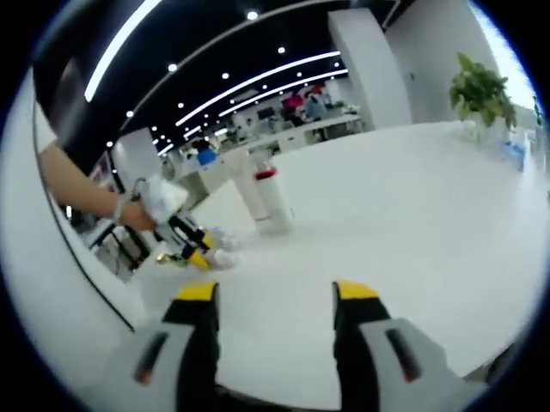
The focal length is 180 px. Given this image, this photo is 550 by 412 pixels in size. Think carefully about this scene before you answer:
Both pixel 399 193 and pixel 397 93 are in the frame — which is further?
pixel 397 93

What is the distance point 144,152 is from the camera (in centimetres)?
360.4

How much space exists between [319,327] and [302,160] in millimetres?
740

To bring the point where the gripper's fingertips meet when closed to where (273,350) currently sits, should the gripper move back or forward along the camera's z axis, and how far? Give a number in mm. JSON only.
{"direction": "forward", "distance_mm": 26}

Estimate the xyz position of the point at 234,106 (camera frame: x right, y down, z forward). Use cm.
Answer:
(-146.4, -343.5, 550.7)

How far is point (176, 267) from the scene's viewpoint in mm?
383

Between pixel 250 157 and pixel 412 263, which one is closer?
pixel 412 263

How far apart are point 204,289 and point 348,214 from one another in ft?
1.010

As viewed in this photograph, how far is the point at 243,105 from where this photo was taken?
17.938 ft

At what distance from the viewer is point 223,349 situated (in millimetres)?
166

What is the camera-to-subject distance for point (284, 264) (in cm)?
28.2

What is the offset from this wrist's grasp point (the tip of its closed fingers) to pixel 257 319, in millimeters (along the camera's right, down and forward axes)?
(-36, 98, 74)

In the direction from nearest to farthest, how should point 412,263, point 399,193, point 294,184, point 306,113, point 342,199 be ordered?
point 412,263
point 399,193
point 342,199
point 294,184
point 306,113

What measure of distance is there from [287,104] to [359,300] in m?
5.122

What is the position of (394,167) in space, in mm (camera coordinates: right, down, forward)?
(342, -104, 429)

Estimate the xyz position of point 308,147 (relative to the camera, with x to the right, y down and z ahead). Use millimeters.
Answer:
(203, -352, 1063)

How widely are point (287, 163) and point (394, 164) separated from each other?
1.702 feet

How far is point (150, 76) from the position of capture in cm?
198.9

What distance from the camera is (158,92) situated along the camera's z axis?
2.736 m

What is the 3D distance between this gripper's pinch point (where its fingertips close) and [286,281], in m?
0.134

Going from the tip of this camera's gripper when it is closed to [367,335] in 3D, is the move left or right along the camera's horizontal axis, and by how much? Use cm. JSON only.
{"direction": "right", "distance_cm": 2.6}

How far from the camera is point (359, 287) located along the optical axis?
9.4cm

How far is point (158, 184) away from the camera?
0.247 meters

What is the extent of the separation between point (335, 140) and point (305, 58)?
4272mm

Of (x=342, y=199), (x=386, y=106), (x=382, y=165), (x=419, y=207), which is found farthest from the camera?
(x=386, y=106)

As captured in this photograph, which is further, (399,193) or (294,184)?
(294,184)

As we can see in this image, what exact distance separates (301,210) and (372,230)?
7.24 inches
